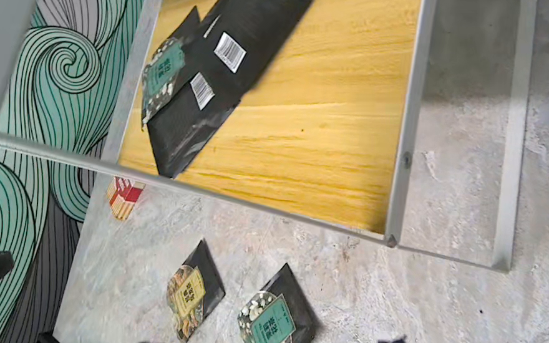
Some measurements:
Input: How much farther away does pixel (118, 284) sit than pixel (335, 219)? Roughly is fine. Answer in a sentence.
Output: Pixel (118, 284) is farther by 42 cm.
Input: Which sits closer to the camera, pixel (44, 312) or pixel (296, 7), in this frame? Answer in a sentence.
Output: Pixel (296, 7) is nearer.
Input: What depth would a depth sensor at the camera report for pixel (451, 303)? Roughly is fine. Tell me briefly.
Output: Roughly 33 cm from the viewpoint.
Input: What's the depth of pixel (98, 88) in this frame? Roughly is fine. Tell me briefly.
Output: Maybe 83 cm.
Input: How long would a straight line from pixel (118, 284) to pixel (163, 86) be? Roughly is fine. Tell me briefly.
Output: Somewhere around 39 cm.
Input: What's the depth of pixel (163, 86) in this frame? Roughly is fine. Tell me briefly.
Output: Close to 35 cm.
Input: Straight-line distance, pixel (451, 303) to pixel (335, 219)? Roughly is fine. Tell me briefly.
Output: 17 cm
